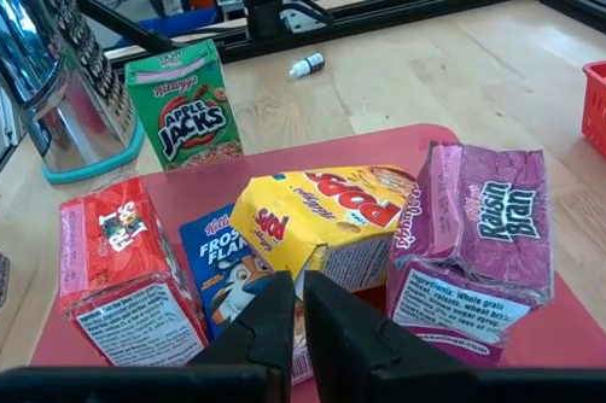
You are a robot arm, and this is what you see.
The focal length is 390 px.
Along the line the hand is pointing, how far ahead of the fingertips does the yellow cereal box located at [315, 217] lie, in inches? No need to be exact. 4 in
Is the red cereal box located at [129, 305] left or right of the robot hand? left
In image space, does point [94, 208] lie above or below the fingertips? above
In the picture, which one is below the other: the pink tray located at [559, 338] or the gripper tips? the pink tray located at [559, 338]
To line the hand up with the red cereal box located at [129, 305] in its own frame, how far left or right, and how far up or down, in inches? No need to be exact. left by 2 in, down by 1 in
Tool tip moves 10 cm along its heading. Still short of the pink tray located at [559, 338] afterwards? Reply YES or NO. NO
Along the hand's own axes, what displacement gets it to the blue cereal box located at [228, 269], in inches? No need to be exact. left by 1 in, down by 2 in, forward by 5 in
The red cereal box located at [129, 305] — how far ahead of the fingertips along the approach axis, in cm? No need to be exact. 3 cm
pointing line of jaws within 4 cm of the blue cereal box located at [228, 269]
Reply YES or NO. NO
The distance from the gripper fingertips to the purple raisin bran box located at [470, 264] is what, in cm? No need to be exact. 6 cm
